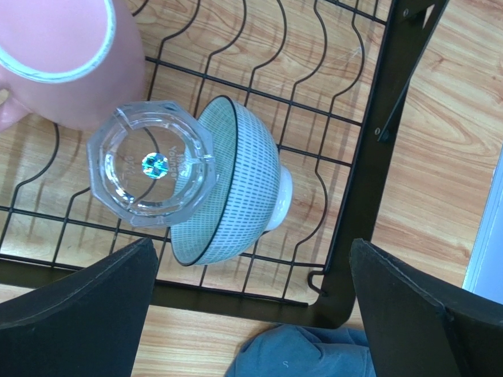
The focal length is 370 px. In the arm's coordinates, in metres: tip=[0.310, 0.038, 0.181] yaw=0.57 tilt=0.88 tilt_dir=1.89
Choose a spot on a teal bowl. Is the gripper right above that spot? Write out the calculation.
Teal bowl: at (237, 189)
Going straight down, the gripper lands at: (226, 232)
Gap right in the image ~ 0.006 m
Gap up in the image ~ 0.024 m
Image right, in the arm's axes = (cos(yaw), sin(yaw)) = (cos(0.57), sin(0.57)) = (0.842, 0.540)
Image up, in the arm's axes = (-sin(yaw), cos(yaw)) = (-0.540, 0.842)
Move = gap right * image right + gap up * image up = 0.006 * (0.842, 0.540) + 0.024 * (-0.540, 0.842) = (-0.008, 0.023) m
New position = tip + move = (0.310, 0.038) + (-0.008, 0.023) = (0.302, 0.061) m
Distance to move = sqrt((-0.008)**2 + 0.023**2) = 0.024 m
Lined up (within 0.02 m)? 0.024 >= 0.02, so no
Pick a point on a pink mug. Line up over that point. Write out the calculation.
Pink mug: at (48, 60)
Going straight down, the gripper lands at: (226, 232)
Gap right in the image ~ -0.081 m
Gap up in the image ~ 0.081 m
Image right, in the arm's axes = (cos(yaw), sin(yaw)) = (cos(0.57), sin(0.57)) = (0.842, 0.540)
Image up, in the arm's axes = (-sin(yaw), cos(yaw)) = (-0.540, 0.842)
Move = gap right * image right + gap up * image up = -0.081 * (0.842, 0.540) + 0.081 * (-0.540, 0.842) = (-0.112, 0.024) m
New position = tip + move = (0.310, 0.038) + (-0.112, 0.024) = (0.198, 0.062) m
Distance to move = sqrt((-0.112)**2 + 0.024**2) = 0.115 m
Already lined up (within 0.02 m)? 0.115 >= 0.02, so no
